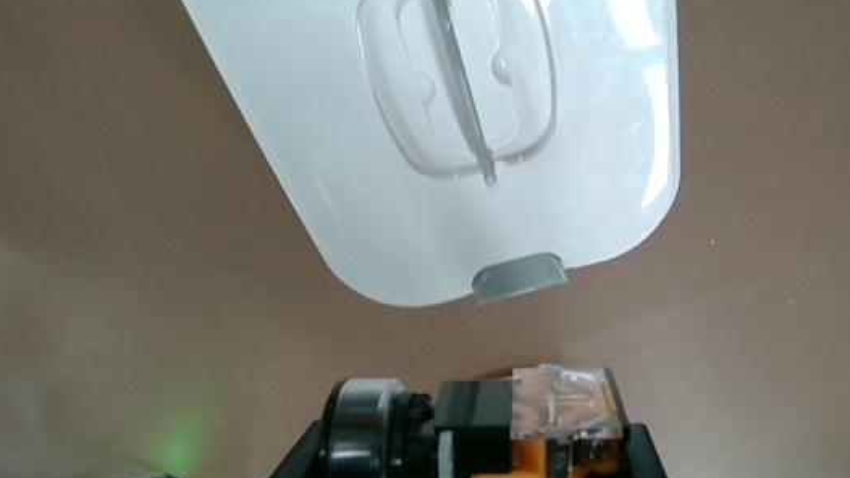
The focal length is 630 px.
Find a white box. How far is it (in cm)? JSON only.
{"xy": [269, 33], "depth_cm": 30.1}
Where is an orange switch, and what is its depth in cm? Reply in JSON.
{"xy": [529, 472], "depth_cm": 12.8}
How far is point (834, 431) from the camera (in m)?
0.93
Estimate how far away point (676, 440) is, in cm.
87.5
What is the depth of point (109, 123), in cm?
47.5
